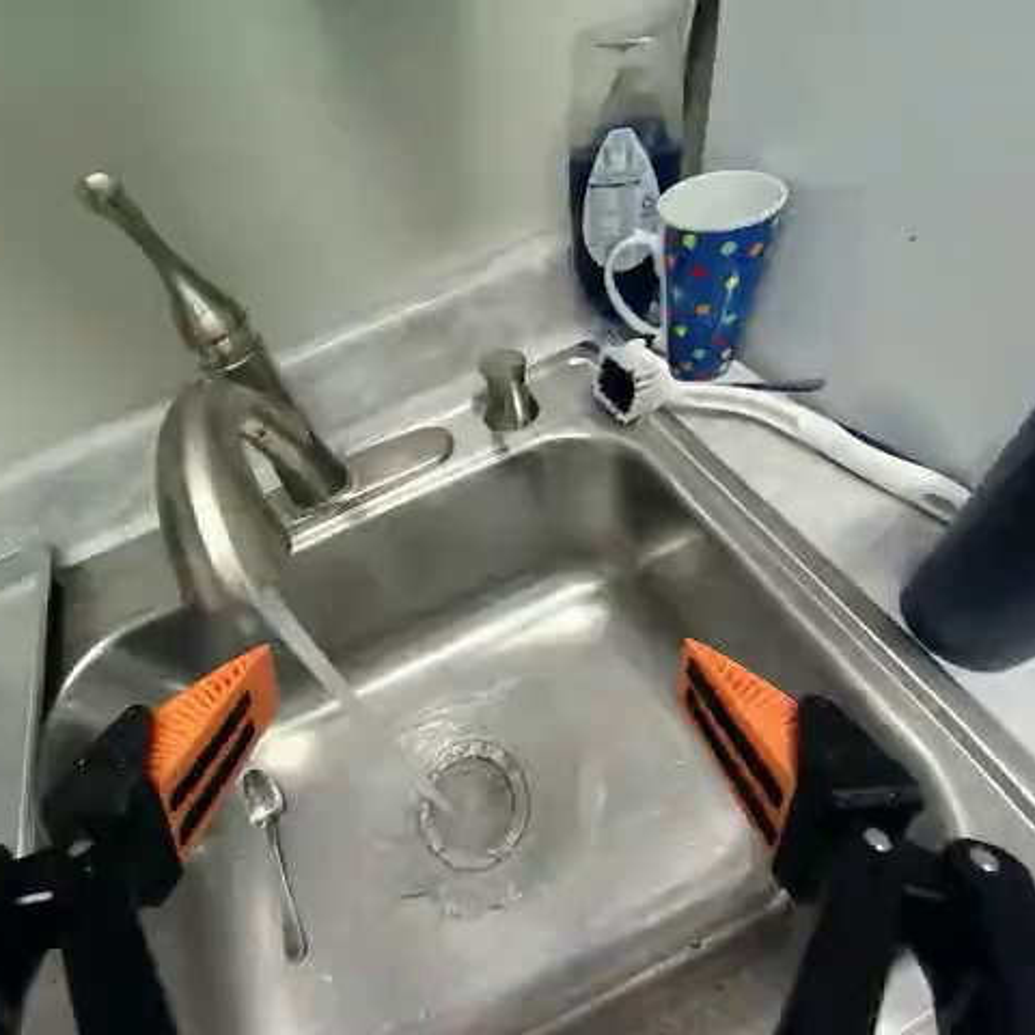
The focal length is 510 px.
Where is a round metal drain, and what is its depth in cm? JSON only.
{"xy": [475, 807], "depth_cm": 50.7}
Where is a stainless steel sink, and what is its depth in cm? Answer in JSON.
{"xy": [647, 647], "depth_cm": 53.7}
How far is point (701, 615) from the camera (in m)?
0.45
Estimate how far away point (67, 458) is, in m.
0.45
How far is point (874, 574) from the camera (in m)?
0.34
